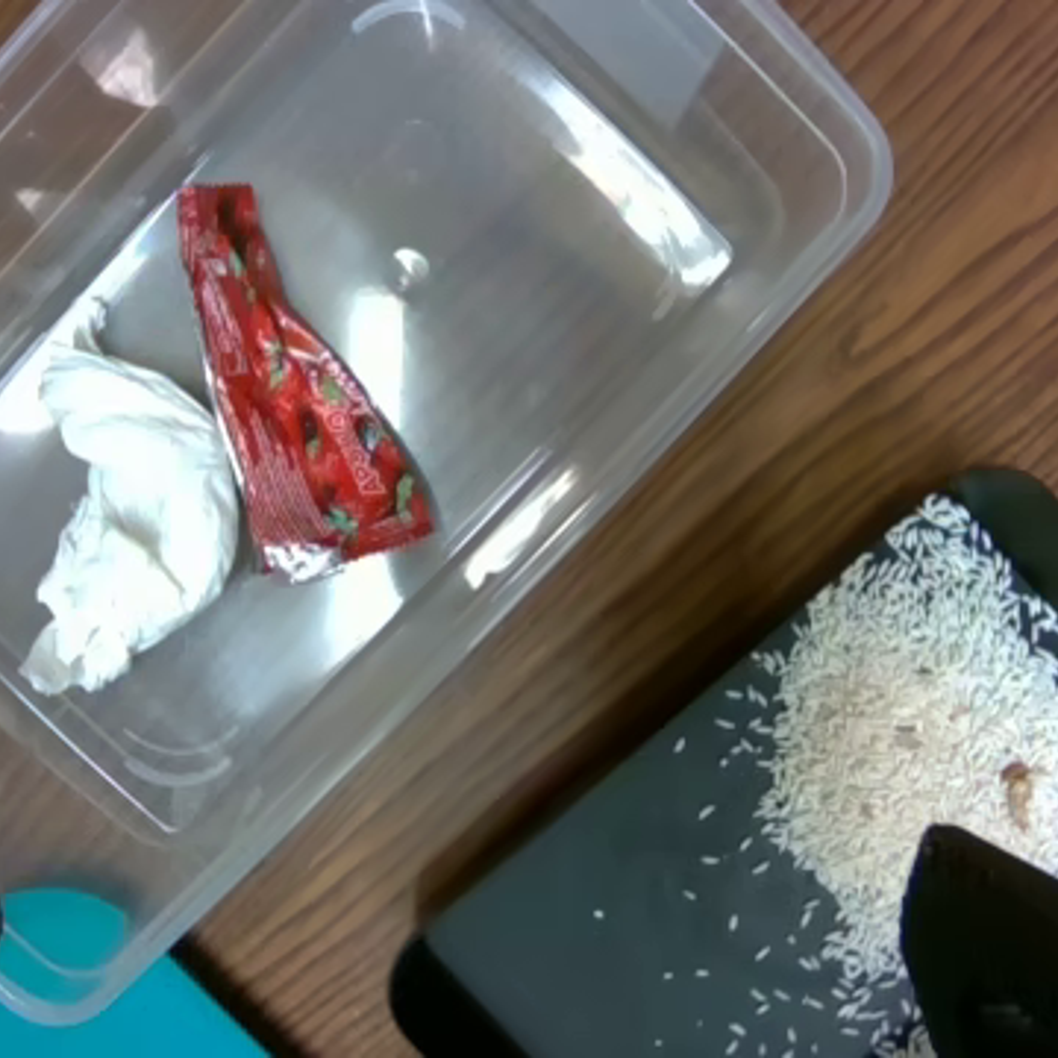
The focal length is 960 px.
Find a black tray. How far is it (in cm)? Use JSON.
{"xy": [553, 968], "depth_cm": 35.3}
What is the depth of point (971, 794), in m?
0.341
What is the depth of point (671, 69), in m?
0.274
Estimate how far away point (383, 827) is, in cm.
35.2
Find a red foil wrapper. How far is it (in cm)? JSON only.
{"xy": [330, 480], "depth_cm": 31.4}
